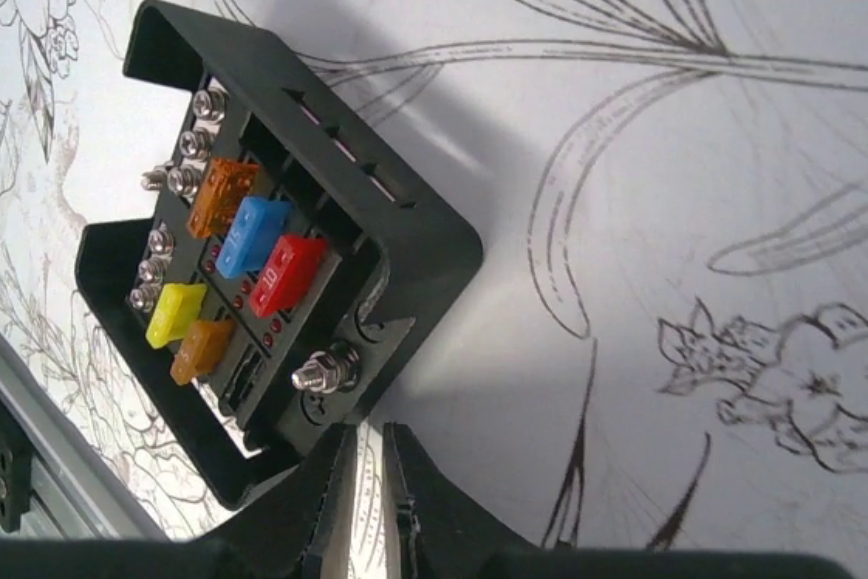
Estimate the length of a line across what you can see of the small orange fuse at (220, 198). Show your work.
Actual size ≈ 1.9 cm
Endpoints: (203, 237), (237, 161)
Apparent size = √((237 - 203)² + (237 - 161)²) = 83 px
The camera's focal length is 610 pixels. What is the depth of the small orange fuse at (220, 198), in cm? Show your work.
Depth = focal length · actual size / apparent size = 610 · 1.9 / 83 = 14.0 cm
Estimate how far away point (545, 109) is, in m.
0.113
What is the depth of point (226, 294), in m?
0.149
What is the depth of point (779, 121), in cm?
9.1
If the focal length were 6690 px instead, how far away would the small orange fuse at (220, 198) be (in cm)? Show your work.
Depth = focal length · actual size / apparent size = 6690 · 1.9 / 83 = 153.1 cm
